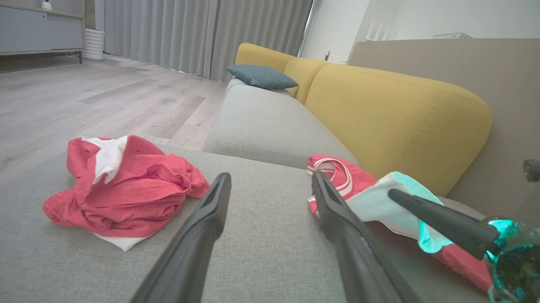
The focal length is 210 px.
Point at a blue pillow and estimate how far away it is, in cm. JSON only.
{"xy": [263, 77], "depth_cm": 164.4}
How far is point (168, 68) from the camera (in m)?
3.303
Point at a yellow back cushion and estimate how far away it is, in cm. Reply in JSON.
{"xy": [409, 121], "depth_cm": 64.2}
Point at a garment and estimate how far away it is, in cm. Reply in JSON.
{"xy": [136, 182], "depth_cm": 23.0}
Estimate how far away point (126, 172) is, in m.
0.238
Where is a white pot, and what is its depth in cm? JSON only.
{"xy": [93, 53], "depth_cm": 245.1}
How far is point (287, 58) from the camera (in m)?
2.657
